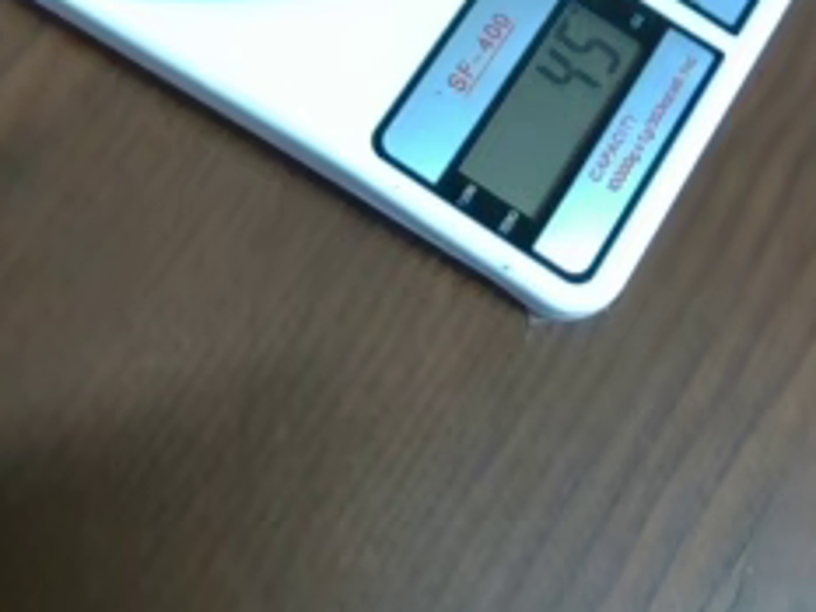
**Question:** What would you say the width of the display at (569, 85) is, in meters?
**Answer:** In reality, the display at (569, 85) is 0.020 meters wide.

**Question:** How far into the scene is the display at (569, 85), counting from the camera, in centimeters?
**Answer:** The camera is separated from the display at (569, 85) by 25.1 centimeters.

